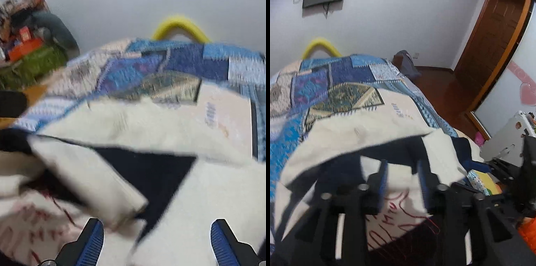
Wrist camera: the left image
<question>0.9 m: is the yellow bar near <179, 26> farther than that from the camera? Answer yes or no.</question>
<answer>Yes.</answer>
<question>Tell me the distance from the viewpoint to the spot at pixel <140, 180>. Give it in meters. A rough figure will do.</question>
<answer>The range from the camera to the spot at pixel <140, 180> is 0.25 m.</answer>
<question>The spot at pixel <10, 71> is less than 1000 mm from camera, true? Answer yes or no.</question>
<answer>No.</answer>
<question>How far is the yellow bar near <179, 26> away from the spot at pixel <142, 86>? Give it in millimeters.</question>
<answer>The straight-line distance between the yellow bar near <179, 26> and the spot at pixel <142, 86> is 1134 mm.</answer>
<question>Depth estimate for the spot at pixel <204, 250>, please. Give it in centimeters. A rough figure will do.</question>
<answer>The distance from the camera to the spot at pixel <204, 250> is 13 cm.</answer>
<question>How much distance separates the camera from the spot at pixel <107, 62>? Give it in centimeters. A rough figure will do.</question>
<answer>The distance between the lens and the spot at pixel <107, 62> is 77 cm.</answer>
